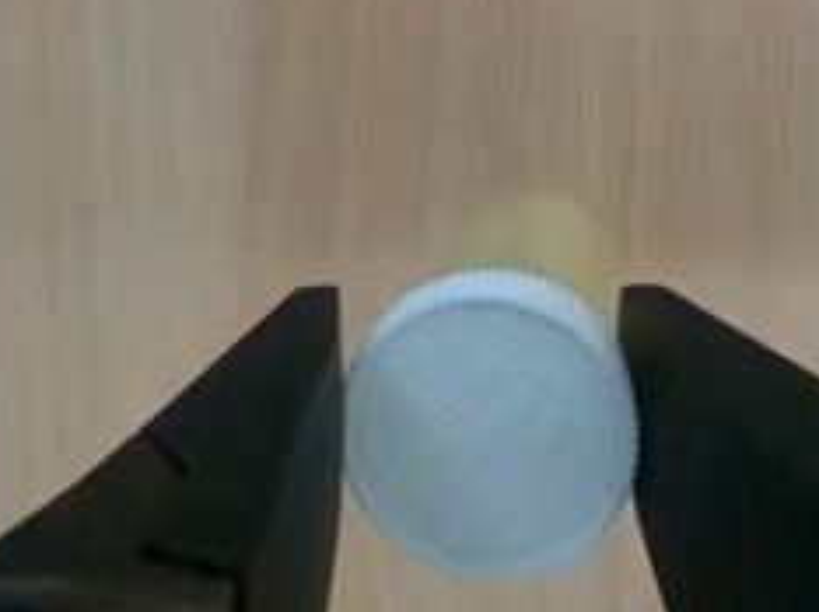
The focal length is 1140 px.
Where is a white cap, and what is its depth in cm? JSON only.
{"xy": [488, 389], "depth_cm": 9.8}
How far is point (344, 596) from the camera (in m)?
0.188
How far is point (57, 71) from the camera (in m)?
0.181
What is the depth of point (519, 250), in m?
0.175
